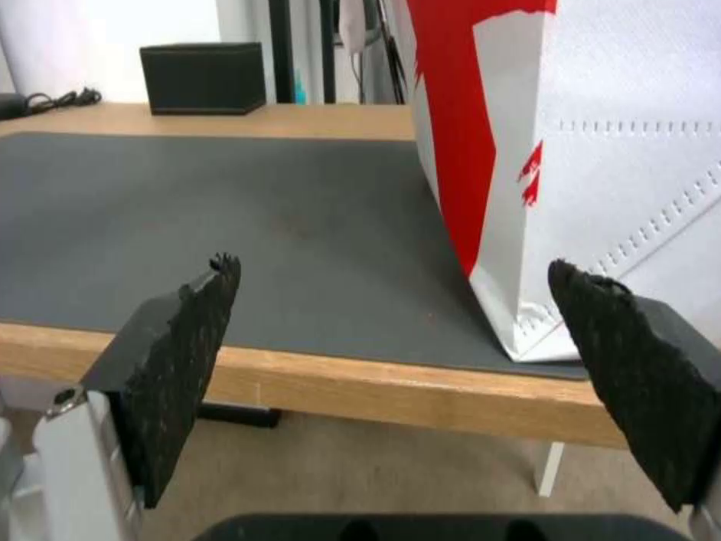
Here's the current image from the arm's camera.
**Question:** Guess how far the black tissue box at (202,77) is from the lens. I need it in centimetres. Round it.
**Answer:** Close to 72 centimetres.

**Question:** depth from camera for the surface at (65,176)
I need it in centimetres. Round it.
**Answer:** I'd say 47 centimetres.

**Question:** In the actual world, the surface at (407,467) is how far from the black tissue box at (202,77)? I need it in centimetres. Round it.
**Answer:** About 89 centimetres.

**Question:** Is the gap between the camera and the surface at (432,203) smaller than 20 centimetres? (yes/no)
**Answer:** No.

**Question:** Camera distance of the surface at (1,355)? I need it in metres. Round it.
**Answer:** Estimated at 0.26 metres.

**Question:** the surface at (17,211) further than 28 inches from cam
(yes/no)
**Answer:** No.

